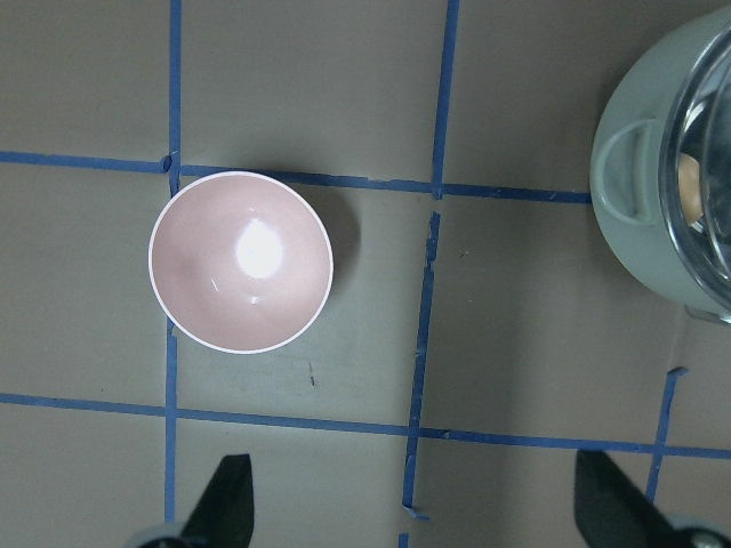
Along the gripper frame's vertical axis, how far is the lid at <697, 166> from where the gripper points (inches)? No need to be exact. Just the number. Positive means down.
-4
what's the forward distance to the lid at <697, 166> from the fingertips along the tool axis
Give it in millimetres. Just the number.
257
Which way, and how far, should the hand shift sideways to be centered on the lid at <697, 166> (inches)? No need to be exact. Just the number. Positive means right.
9
